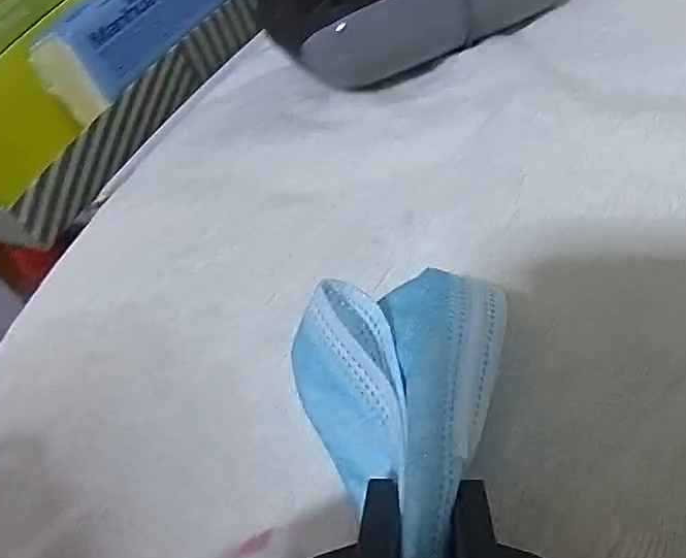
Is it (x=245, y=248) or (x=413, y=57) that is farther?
(x=413, y=57)

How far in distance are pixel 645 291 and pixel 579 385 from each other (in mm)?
31

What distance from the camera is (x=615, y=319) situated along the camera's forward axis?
0.144 meters

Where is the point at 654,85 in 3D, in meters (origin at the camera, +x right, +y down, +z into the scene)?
(0.106, -0.070, 0.195)

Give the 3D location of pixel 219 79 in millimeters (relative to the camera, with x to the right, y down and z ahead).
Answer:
(-78, -123, 374)

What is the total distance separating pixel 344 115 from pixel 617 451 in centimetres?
18.6

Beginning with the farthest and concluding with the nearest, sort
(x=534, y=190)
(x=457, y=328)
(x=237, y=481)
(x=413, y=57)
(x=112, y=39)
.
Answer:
(x=112, y=39), (x=413, y=57), (x=534, y=190), (x=237, y=481), (x=457, y=328)

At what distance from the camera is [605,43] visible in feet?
0.733

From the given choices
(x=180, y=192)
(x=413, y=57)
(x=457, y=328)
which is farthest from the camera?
(x=180, y=192)

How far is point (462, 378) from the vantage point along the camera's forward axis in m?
0.123

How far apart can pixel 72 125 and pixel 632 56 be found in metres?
0.349

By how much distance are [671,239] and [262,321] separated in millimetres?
122

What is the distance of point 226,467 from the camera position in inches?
6.52

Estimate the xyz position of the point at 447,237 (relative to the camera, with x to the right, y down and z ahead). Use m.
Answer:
(0.031, -0.012, 0.187)

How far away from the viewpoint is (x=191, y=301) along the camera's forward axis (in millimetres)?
222

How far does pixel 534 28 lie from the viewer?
0.252 m

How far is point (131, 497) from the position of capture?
0.568 ft

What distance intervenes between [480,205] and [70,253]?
20.8 cm

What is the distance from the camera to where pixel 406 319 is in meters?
0.133

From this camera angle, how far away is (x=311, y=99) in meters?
0.286

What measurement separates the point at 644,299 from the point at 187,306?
15.0cm

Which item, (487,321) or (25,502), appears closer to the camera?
(487,321)

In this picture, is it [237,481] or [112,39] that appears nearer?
[237,481]
